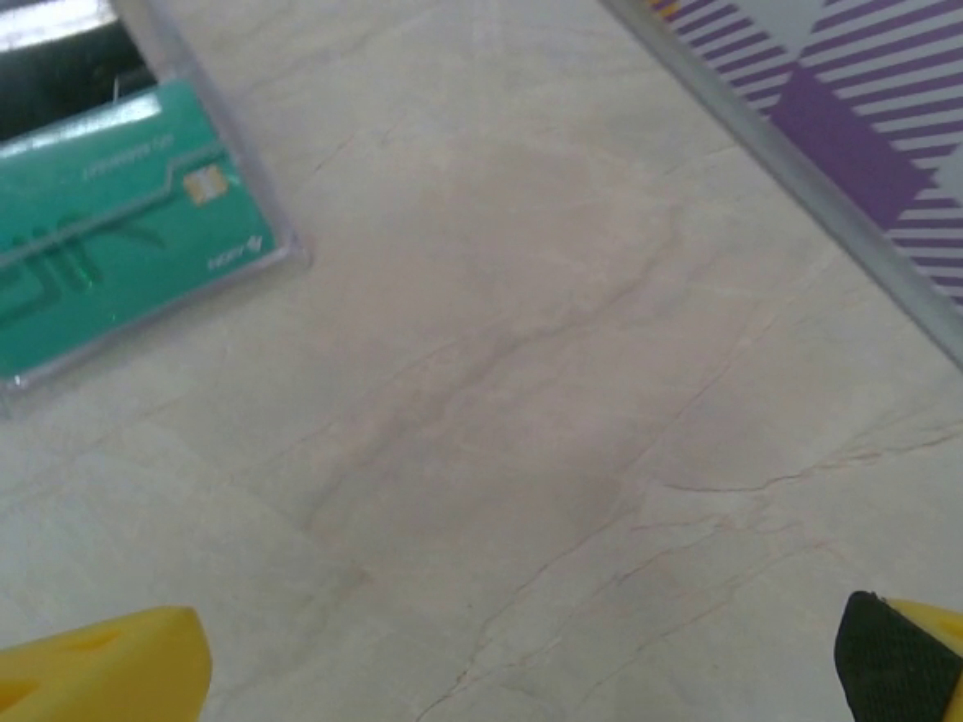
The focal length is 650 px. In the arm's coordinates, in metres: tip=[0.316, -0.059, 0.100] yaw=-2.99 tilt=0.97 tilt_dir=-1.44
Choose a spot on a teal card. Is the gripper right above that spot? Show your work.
Teal card: pixel (115, 230)
Going straight down, the gripper lands at: (515, 688)
Error right in the picture ≈ -0.120 m
Error up in the picture ≈ 0.123 m
Picture right, in the arm's axes = (cos(yaw), sin(yaw)) = (cos(-2.99), sin(-2.99)) = (-0.989, -0.151)
Picture up, in the arm's axes = (-sin(yaw), cos(yaw)) = (0.151, -0.989)
Move = error right × picture right + error up × picture up = -0.120 × (-0.989, -0.151) + 0.123 × (0.151, -0.989) = (0.137, -0.104) m
Goal = tip + move = (0.316, -0.059) + (0.137, -0.104) = (0.453, -0.163) m
Length of the move = √(0.137² + (-0.104)²) = 0.172 m
Lined up (within 0.02 m)? 0.172 ≥ 0.02, so no
